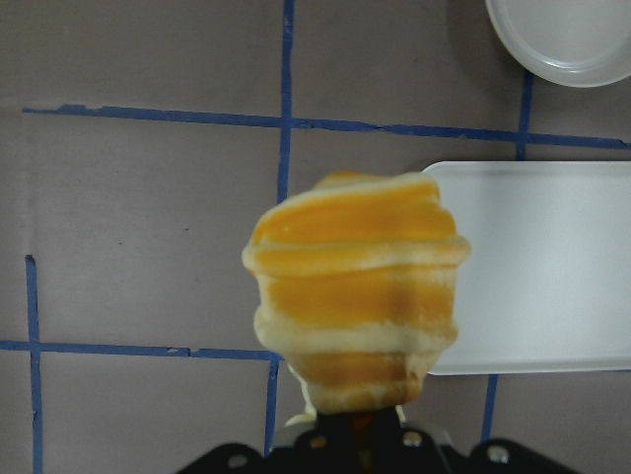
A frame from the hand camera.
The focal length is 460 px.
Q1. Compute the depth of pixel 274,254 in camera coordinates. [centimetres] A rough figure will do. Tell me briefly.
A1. Pixel 274,254 sits about 12 cm away.

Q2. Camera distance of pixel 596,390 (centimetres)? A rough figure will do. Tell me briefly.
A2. It's 51 cm away.

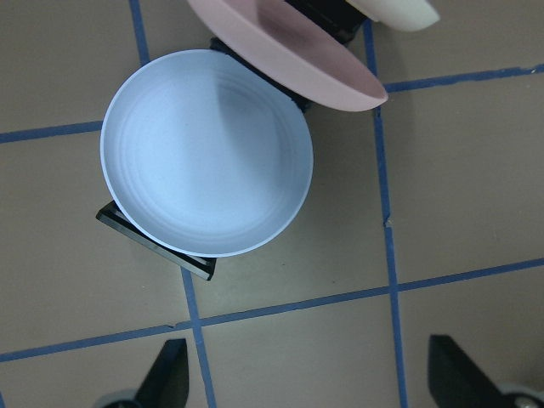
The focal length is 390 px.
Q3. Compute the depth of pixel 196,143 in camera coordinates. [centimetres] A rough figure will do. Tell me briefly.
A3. Pixel 196,143 sits about 40 cm away.

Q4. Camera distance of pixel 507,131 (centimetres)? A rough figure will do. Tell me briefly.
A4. It's 46 cm away.

